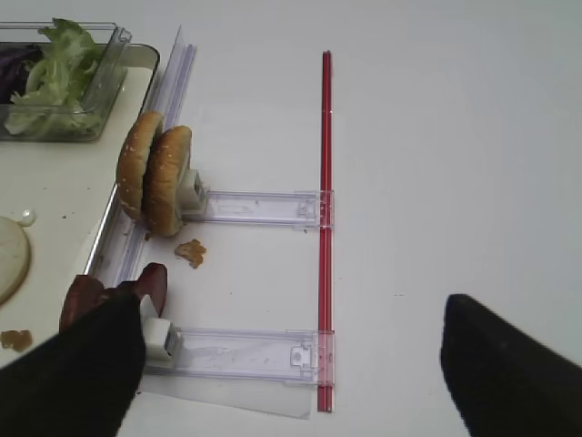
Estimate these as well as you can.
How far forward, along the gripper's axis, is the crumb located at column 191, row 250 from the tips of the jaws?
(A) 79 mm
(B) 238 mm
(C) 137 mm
B
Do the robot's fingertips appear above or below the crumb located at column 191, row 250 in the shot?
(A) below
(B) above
A
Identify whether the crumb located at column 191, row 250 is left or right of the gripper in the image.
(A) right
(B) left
B
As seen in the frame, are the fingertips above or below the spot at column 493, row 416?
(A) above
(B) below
A
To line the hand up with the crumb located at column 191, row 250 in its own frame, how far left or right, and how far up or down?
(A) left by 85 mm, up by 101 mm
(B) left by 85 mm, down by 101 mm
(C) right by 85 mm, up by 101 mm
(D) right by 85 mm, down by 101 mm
B
